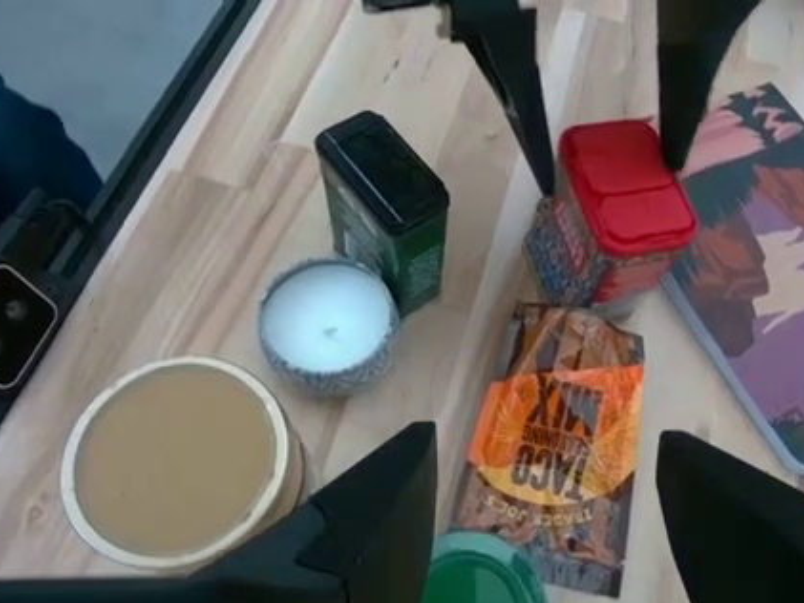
1. In the OpenGL convention, where the camera looks down the negative z axis, which object has a z value nearer to zero, the packet at column 560, row 439 or the tan-lidded jar?
The tan-lidded jar
2. A point further along the ray from the packet at column 560, row 439 past the tan-lidded jar lies on which side of the tan-lidded jar, left or right?
Left
3. Which would a lidar pulse from the camera bounce back from later: the packet at column 560, row 439 or the tan-lidded jar?
The packet
4. If this photo were mirrored left-to-right, would the packet at column 560, row 439 then appear to the left of the tan-lidded jar?
Yes
